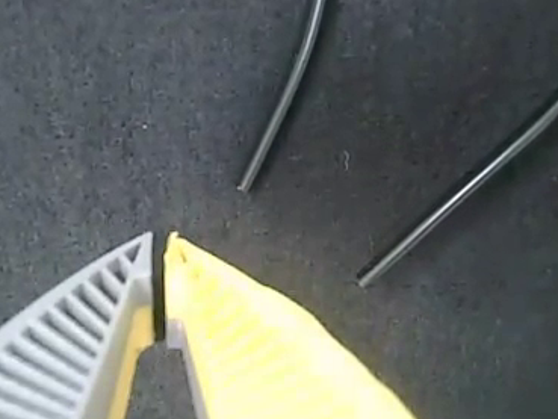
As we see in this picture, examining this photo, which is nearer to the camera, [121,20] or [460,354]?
[121,20]

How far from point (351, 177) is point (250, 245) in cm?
2.8

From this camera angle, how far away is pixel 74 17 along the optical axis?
0.476 ft

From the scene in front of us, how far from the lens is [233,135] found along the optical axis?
0.15 metres

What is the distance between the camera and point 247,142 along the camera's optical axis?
0.15 metres

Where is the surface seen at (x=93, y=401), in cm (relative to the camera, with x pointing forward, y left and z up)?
(9.1, 2.5, -2.5)

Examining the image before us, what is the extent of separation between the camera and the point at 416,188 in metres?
0.16

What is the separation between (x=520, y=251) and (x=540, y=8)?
0.175 feet

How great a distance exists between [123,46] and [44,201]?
0.132ft

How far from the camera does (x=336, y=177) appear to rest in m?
0.16

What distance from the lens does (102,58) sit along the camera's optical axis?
5.81 inches

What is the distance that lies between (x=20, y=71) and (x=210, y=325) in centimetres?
7.8

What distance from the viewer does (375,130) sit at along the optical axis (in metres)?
0.15

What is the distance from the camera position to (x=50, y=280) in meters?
0.16

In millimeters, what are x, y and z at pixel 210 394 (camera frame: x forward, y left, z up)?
(95, 9, -25)

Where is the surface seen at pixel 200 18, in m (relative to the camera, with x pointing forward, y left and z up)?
(0.147, 0.017, 0.042)

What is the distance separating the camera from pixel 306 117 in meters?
0.15

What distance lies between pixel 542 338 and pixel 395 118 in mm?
60

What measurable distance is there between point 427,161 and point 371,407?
0.257 feet
